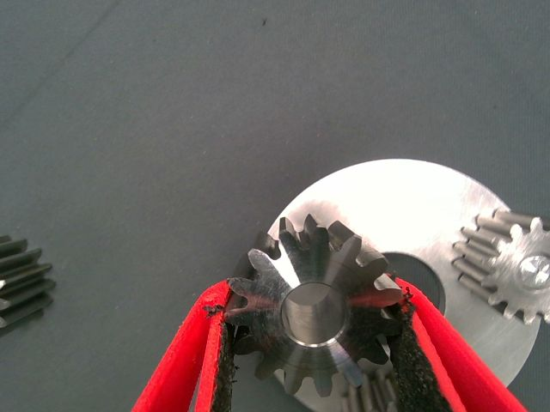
Comparing the surface at (393, 101) and the surface at (522, 274), the more distant object is the surface at (393, 101).
For the surface at (274, 256) versus the surface at (530, 43), the deeper object is the surface at (530, 43).
Taking depth into account, the surface at (274, 256) and the surface at (328, 100) are 105 millimeters apart.
